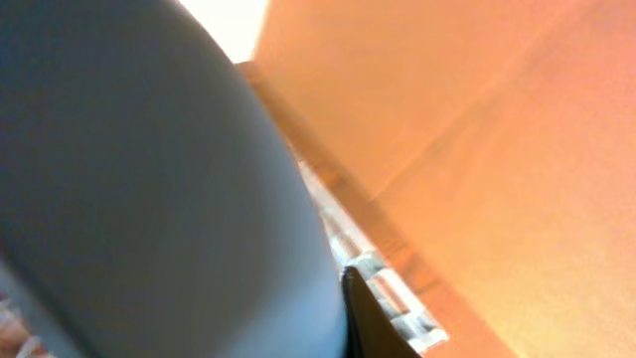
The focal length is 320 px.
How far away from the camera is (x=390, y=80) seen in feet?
1.616

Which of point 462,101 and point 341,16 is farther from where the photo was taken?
point 341,16

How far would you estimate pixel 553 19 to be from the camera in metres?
0.344

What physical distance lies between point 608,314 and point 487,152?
27.2 centimetres

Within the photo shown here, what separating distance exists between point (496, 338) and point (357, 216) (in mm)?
322

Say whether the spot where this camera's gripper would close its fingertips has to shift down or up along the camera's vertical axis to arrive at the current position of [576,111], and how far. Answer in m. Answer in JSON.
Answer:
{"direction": "up", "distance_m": 0.109}

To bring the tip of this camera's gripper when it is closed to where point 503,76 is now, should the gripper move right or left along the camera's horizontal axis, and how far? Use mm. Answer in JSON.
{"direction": "right", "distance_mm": 233}

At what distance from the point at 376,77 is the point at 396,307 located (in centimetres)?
34.0

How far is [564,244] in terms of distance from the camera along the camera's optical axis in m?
0.431

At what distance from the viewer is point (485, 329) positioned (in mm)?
563

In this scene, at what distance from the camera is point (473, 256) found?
1.728 ft

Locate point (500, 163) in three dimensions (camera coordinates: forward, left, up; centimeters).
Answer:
(44.2, -25.6, 1.9)

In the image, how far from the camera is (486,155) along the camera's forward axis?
0.449m

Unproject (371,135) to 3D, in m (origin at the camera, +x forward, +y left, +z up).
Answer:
(0.560, -0.097, 0.072)

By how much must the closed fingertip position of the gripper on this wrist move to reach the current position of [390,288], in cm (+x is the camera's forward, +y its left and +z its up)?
(33.1, -10.0, -11.3)

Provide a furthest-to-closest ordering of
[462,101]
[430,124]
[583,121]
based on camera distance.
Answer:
1. [430,124]
2. [462,101]
3. [583,121]

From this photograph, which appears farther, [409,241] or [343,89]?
[409,241]

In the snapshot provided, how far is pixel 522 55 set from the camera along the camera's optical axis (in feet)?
1.229

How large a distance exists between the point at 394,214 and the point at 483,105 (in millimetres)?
250

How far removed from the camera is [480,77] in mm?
412

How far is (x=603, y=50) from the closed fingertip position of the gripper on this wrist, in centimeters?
41.4

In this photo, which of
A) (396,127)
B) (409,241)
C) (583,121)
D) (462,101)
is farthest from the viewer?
(409,241)

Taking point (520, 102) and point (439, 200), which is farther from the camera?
point (439, 200)

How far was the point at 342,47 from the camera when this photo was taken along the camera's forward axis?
52.2 cm

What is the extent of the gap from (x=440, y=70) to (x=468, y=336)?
1.431 ft

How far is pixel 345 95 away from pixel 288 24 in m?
0.165

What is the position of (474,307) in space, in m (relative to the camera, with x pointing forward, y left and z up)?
(0.569, -0.284, -0.232)
